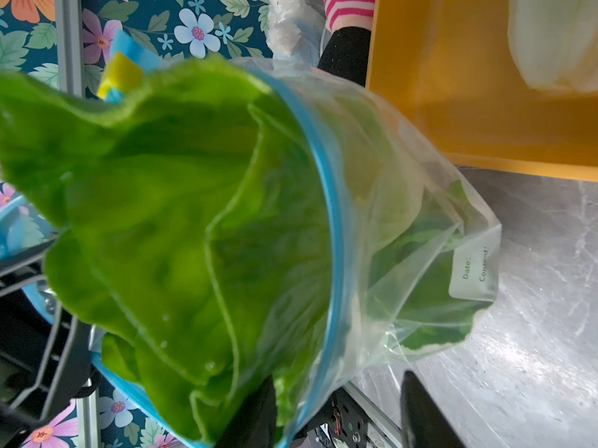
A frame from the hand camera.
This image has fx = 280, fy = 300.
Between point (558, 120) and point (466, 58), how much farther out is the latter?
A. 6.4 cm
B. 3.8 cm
A
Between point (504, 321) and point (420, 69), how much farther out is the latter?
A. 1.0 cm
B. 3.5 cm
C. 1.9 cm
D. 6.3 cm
D
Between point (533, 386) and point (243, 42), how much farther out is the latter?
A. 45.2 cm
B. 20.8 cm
A
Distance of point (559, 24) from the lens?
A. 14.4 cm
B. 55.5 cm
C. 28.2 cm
A
